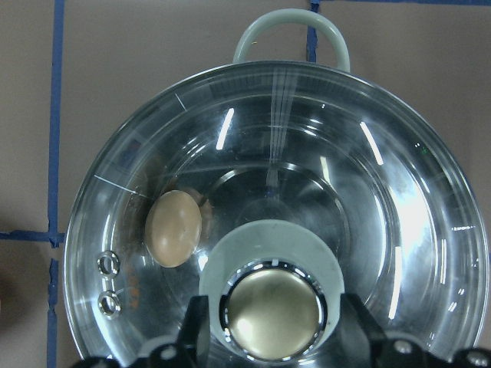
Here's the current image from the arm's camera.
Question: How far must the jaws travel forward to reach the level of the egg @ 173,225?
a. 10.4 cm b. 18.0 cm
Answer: a.

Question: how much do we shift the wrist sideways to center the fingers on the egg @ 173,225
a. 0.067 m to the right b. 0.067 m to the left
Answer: b.

